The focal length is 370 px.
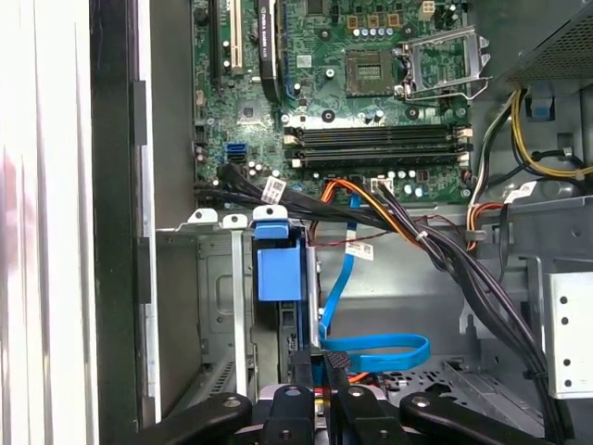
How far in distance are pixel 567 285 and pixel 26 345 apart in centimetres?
43.5

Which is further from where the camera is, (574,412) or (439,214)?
(439,214)

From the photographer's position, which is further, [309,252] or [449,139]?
[449,139]

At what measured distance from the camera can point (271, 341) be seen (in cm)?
19.0

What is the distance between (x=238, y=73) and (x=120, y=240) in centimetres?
21.8

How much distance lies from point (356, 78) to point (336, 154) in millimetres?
75

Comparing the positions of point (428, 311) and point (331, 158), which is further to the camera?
point (428, 311)

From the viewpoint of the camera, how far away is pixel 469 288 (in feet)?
0.759

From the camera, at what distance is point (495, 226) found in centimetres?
29.0

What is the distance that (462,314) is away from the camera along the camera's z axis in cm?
28.2

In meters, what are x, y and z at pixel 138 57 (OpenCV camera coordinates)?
(-0.077, -0.085, 0.180)

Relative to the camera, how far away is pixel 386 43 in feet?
1.085

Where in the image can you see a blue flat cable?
(382,362)

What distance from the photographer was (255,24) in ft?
1.071

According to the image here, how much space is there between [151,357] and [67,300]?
0.750 ft

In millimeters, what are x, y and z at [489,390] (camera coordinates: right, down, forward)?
(153, 128, 286)

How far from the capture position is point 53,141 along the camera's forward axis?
0.354 meters

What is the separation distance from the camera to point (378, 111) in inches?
12.75
